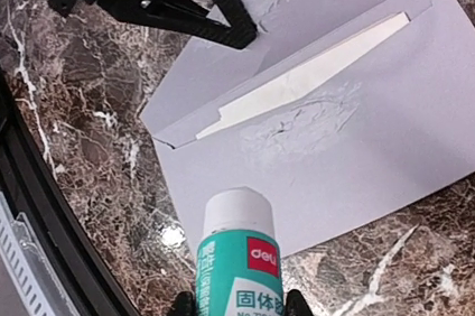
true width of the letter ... 2 cm.
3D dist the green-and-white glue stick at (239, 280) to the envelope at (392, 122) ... 15 cm.
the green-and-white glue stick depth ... 8 cm.
